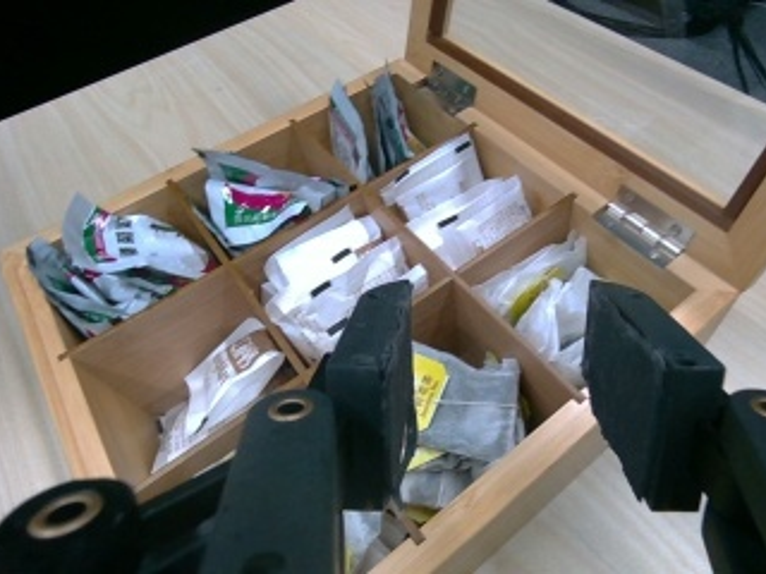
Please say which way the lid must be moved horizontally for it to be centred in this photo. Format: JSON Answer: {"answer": "left"}
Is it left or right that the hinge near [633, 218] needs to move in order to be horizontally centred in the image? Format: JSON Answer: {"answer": "left"}
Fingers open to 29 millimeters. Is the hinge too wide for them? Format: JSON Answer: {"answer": false}
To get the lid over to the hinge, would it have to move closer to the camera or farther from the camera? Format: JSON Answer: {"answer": "closer"}
